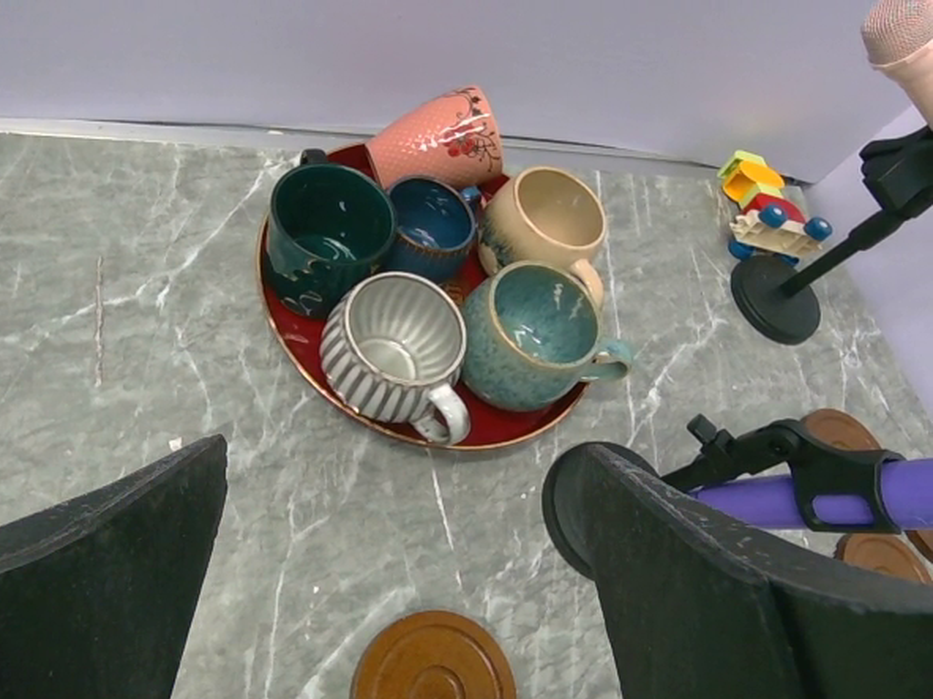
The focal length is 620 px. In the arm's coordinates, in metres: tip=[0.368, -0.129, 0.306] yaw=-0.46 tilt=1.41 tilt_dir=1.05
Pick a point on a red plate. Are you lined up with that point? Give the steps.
Red plate: at (496, 426)
Spot straight below the gripper: (270, 623)
Offset right in the image ≈ 0.152 m
Offset up in the image ≈ 0.152 m
Image right, in the arm's axes = (cos(yaw), sin(yaw)) = (cos(-0.46), sin(-0.46)) = (0.896, -0.444)
Image up, in the arm's axes = (-sin(yaw), cos(yaw)) = (0.444, 0.896)
Move = offset right · image right + offset up · image up = 0.152 · (0.896, -0.444) + 0.152 · (0.444, 0.896) = (0.204, 0.069) m
New position = tip + move = (0.368, -0.129) + (0.204, 0.069) = (0.572, -0.060) m
Length of the move = √(0.204² + 0.069²) = 0.215 m
Lined up (within 0.02 m)? 0.215 ≥ 0.02, so no
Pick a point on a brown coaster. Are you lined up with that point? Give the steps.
Brown coaster: at (433, 687)
Spot straight below the gripper: (270, 623)
Offset right in the image ≈ 0.106 m
Offset up in the image ≈ -0.033 m
Image right, in the arm's axes = (cos(yaw), sin(yaw)) = (cos(-0.46), sin(-0.46)) = (0.896, -0.444)
Image up, in the arm's axes = (-sin(yaw), cos(yaw)) = (0.444, 0.896)
Move = offset right · image right + offset up · image up = 0.106 · (0.896, -0.444) + (-0.033) · (0.444, 0.896) = (0.080, -0.077) m
New position = tip + move = (0.368, -0.129) + (0.080, -0.077) = (0.448, -0.206) m
Length of the move = √(0.080² + (-0.077)²) = 0.111 m
Lined up (within 0.02 m)? 0.111 ≥ 0.02, so no
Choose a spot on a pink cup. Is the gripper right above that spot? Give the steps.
Pink cup: at (447, 141)
Spot straight below the gripper: (270, 623)
Offset right in the image ≈ 0.083 m
Offset up in the image ≈ 0.361 m
Image right, in the arm's axes = (cos(yaw), sin(yaw)) = (cos(-0.46), sin(-0.46)) = (0.896, -0.444)
Image up, in the arm's axes = (-sin(yaw), cos(yaw)) = (0.444, 0.896)
Move = offset right · image right + offset up · image up = 0.083 · (0.896, -0.444) + 0.361 · (0.444, 0.896) = (0.235, 0.287) m
New position = tip + move = (0.368, -0.129) + (0.235, 0.287) = (0.603, 0.158) m
Length of the move = √(0.235² + 0.287²) = 0.371 m
Lined up (within 0.02 m)? 0.371 ≥ 0.02, so no
